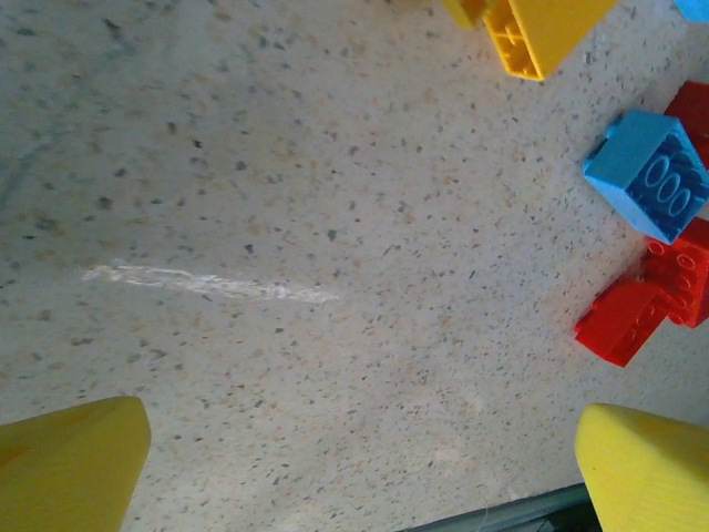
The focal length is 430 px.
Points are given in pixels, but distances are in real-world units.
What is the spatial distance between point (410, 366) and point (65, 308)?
5.41 inches

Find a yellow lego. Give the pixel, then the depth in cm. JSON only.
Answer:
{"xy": [543, 27], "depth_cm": 12.3}

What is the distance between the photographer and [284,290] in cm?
14.8

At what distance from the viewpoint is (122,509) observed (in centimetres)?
8.6

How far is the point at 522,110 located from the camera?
15.5cm

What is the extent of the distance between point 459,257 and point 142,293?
11.8 centimetres

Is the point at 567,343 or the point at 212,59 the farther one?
the point at 567,343

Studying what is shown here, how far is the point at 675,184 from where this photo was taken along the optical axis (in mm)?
183

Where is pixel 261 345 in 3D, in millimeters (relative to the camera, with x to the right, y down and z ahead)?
(-33, 29, 155)

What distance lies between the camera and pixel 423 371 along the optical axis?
0.677 feet

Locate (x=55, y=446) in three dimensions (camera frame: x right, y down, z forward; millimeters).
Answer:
(-48, 29, 69)

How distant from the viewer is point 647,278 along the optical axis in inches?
9.82

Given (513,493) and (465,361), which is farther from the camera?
(513,493)

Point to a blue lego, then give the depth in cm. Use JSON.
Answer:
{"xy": [654, 178], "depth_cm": 17.5}

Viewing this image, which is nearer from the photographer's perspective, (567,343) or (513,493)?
(567,343)

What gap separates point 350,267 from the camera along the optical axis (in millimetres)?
156

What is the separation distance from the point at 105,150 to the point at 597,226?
0.688 ft

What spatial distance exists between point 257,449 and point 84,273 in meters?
0.105

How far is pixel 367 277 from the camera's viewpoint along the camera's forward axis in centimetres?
16.1
